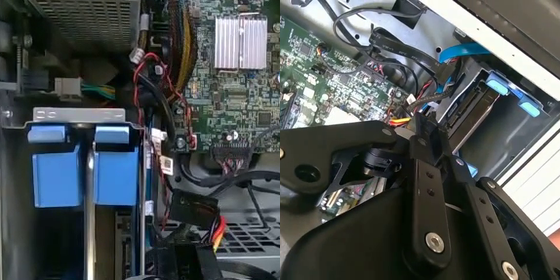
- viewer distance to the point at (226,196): 33.7 centimeters
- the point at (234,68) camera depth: 32.2 centimeters
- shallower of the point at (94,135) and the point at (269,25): The point at (94,135)
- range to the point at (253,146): 32.3 centimeters
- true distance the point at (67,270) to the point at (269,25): 25.5 centimeters
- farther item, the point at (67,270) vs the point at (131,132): The point at (67,270)
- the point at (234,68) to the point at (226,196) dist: 11.0 centimeters
